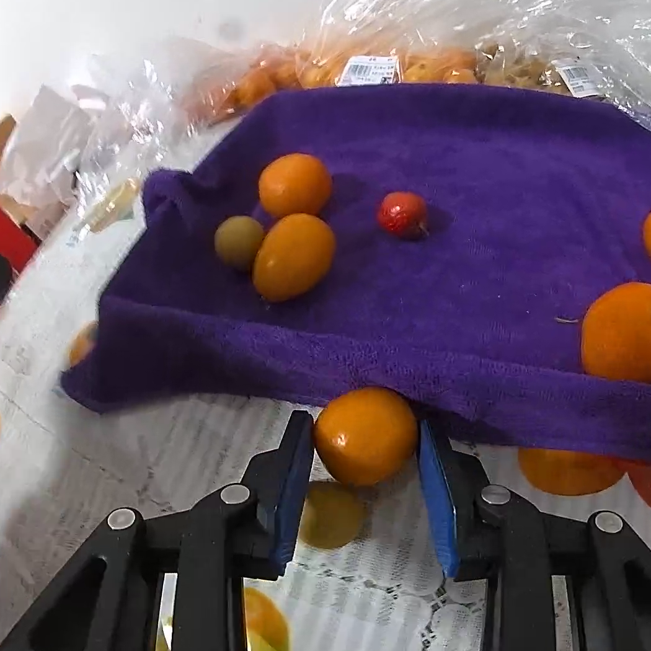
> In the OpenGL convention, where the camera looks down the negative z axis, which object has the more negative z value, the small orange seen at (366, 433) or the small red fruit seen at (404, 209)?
The small red fruit.
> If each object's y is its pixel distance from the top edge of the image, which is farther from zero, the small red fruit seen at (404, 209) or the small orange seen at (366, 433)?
The small orange.
